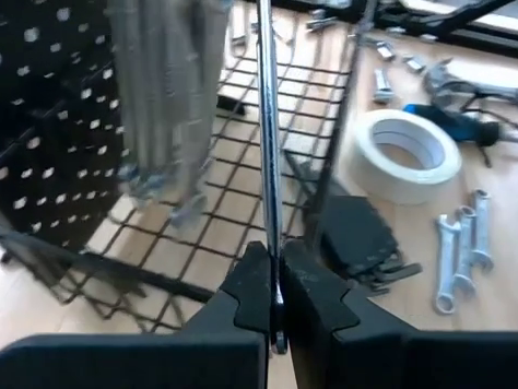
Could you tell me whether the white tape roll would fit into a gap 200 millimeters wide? Yes.
